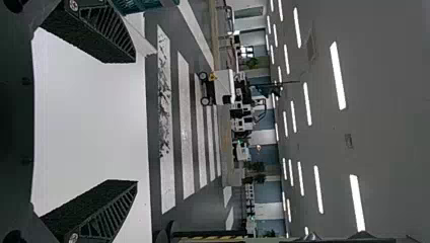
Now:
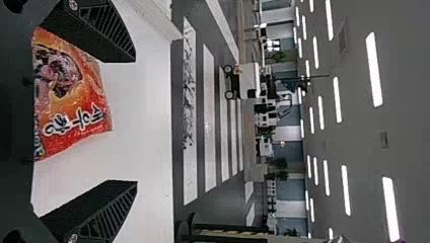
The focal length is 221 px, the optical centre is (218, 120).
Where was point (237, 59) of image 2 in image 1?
[212, 66]
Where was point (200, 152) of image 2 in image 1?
[177, 159]
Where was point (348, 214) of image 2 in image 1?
[321, 212]
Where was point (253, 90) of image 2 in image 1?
[228, 96]
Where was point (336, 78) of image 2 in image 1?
[305, 83]
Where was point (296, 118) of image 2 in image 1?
[271, 122]
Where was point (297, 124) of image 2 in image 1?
[272, 127]
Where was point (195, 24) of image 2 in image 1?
[169, 33]
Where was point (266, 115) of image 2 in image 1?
[242, 120]
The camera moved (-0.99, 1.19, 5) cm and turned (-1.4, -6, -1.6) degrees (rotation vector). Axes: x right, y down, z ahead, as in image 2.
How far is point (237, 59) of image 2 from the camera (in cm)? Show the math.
Match in image 1: (212, 66)
Lens distortion: small
Without the rotation = (212, 66) rotated by (1.4, 6, 1.6) degrees = (237, 60)
Parallax in y = 60 − 59 = 1 px, too small to triangulate
Depth ≈ 645.2 cm
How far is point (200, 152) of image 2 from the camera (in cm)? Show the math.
Match in image 1: (177, 159)
Lens distortion: small
Without the rotation = (177, 159) rotated by (1.4, 6, 1.6) degrees = (200, 152)
Parallax in x = 200 − 200 = 0 px, too small to triangulate
Depth ≈ 299.5 cm
